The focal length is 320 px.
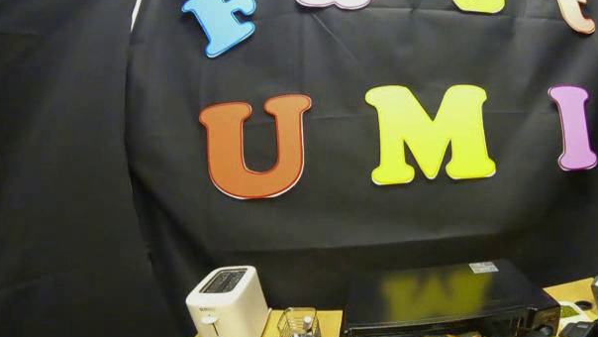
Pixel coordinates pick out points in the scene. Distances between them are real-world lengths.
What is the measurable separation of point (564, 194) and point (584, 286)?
298mm

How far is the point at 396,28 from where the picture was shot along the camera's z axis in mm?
761

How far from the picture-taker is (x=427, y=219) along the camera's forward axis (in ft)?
2.31

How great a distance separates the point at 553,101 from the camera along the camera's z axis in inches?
25.40

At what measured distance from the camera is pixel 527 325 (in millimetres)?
287

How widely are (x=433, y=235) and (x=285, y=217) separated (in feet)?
1.20

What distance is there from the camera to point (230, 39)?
836mm

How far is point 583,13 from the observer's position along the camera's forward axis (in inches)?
23.37

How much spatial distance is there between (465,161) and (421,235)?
24.1 centimetres

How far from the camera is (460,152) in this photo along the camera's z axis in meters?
0.71

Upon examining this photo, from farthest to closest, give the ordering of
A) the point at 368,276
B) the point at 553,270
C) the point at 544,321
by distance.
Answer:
the point at 553,270
the point at 368,276
the point at 544,321

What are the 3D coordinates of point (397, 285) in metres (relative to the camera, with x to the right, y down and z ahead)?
(0.149, 0.208, 0.443)

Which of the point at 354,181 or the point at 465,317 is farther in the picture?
the point at 354,181

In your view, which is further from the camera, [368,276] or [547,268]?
[547,268]

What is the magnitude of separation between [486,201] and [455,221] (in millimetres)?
100

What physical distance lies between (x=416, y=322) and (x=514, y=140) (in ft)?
2.08

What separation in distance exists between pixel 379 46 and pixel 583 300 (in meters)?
0.90

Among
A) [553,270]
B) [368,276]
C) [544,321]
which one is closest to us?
[544,321]

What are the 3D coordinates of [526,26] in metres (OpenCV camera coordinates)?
(0.621, -0.516, 0.667)

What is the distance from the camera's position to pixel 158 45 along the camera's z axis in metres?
0.83

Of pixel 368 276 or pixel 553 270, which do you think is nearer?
pixel 368 276

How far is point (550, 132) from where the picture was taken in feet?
2.12

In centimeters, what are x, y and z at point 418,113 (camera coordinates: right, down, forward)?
(28.7, -16.1, 73.3)
